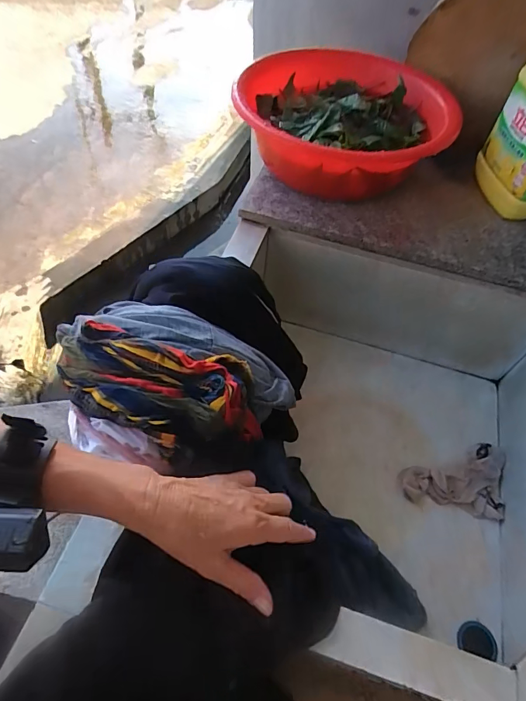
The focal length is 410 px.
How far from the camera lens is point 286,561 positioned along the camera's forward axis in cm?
34.3

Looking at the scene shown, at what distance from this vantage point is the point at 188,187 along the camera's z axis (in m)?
2.053

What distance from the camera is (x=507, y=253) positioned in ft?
1.893

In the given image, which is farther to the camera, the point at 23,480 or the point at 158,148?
the point at 158,148

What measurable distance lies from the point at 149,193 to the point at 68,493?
6.500 ft

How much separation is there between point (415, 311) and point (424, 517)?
0.307 meters

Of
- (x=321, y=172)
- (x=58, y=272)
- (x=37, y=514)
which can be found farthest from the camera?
(x=58, y=272)

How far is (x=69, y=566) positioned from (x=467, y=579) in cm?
48.0

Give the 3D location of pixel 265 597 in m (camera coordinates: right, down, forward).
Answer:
(0.002, 0.197, 0.328)

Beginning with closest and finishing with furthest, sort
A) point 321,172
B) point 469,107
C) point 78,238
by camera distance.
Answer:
1. point 321,172
2. point 469,107
3. point 78,238

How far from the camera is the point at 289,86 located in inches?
25.76

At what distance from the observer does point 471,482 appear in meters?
0.609

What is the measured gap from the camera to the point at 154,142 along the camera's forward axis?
2.567 meters

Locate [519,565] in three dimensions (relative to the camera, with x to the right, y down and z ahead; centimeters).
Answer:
(31.8, 26.6, 51.0)

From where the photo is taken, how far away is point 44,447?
0.974 ft

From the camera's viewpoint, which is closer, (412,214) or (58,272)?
(412,214)

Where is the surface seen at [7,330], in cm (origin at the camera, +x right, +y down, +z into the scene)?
(-92.3, -7.1, 149.0)

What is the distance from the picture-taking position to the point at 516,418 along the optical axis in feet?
2.096

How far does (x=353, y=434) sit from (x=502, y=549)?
242mm

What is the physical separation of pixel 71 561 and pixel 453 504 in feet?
1.646

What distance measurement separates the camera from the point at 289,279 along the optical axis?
0.695 meters

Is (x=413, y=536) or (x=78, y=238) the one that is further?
(x=78, y=238)

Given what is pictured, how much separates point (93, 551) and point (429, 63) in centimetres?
78.4
